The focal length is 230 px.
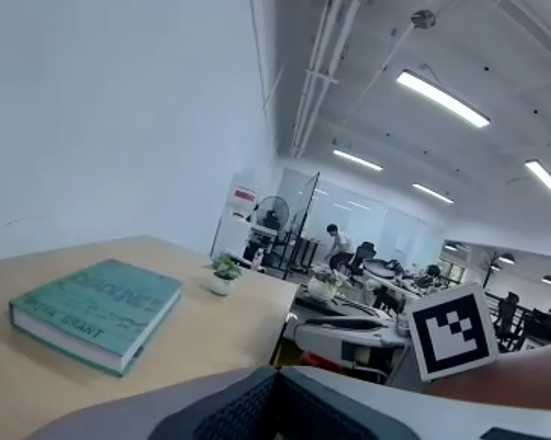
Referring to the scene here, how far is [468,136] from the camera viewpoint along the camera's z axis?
12.127 feet

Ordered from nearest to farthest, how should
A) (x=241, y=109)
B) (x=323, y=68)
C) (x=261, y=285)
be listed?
(x=261, y=285) → (x=241, y=109) → (x=323, y=68)

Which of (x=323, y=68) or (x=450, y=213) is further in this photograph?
(x=450, y=213)

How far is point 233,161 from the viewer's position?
83.22 inches

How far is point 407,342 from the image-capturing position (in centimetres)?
16.4

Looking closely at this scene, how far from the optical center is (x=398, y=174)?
5.054 meters

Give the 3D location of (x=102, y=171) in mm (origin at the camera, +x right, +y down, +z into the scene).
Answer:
(-517, -159, 596)

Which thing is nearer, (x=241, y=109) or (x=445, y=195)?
(x=241, y=109)

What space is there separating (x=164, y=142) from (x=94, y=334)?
0.873 metres

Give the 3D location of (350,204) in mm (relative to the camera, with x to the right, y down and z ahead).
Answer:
(1689, -364, 5055)

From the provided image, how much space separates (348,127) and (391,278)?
14.080 feet

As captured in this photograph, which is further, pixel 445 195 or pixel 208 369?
pixel 445 195

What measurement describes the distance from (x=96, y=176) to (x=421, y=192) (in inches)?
235.28

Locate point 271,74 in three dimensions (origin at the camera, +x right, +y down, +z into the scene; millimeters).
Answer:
(-45, -1658, 2430)

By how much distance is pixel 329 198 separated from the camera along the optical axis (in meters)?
5.100

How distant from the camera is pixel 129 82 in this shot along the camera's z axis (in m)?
0.585

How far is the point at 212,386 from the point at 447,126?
17.670 feet

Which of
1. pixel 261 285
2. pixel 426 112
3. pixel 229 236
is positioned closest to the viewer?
pixel 261 285

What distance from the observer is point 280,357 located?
29.7 centimetres

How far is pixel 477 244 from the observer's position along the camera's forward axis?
4335 mm

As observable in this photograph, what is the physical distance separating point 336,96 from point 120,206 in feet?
16.476

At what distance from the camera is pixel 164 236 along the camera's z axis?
1137 mm

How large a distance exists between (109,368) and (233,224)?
210.7 centimetres
